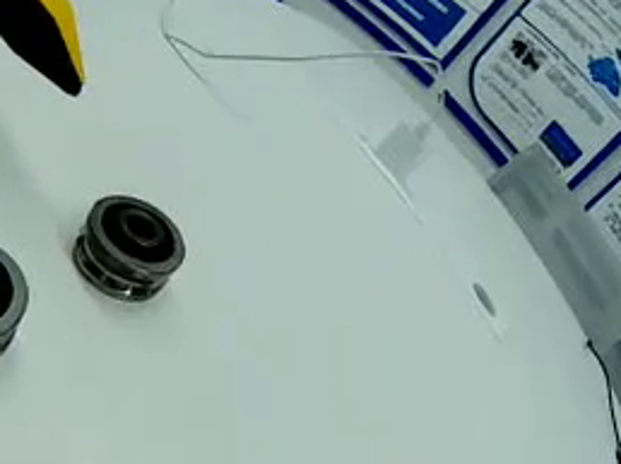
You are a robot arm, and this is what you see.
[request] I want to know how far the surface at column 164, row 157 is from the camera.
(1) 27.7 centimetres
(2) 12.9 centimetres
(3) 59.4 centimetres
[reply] (1) 27.7 centimetres
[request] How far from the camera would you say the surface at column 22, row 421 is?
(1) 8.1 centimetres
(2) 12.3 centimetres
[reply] (2) 12.3 centimetres
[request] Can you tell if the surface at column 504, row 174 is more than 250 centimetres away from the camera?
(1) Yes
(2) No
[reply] (2) No
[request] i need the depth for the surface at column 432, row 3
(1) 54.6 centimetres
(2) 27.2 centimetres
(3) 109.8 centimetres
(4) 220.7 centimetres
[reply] (4) 220.7 centimetres
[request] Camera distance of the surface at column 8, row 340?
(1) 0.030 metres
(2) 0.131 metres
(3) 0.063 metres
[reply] (2) 0.131 metres
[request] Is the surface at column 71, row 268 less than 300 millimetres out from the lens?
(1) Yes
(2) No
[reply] (1) Yes
